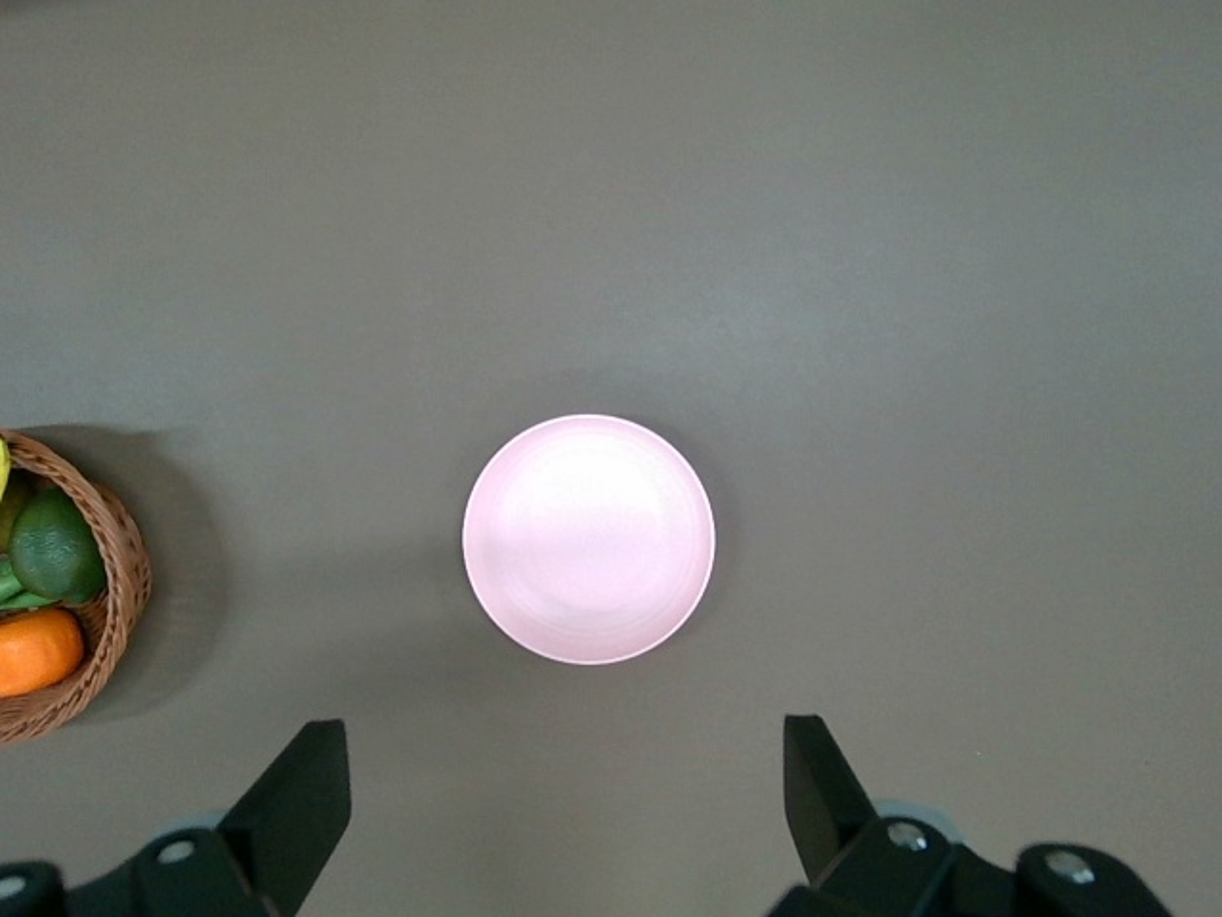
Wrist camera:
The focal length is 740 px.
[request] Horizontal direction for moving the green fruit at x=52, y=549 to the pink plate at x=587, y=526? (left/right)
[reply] right
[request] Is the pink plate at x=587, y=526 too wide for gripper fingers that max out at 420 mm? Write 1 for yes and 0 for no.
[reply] 0
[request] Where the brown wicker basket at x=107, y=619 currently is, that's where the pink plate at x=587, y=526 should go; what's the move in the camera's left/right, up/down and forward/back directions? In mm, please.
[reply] 355 to the left; 66 down; 49 back
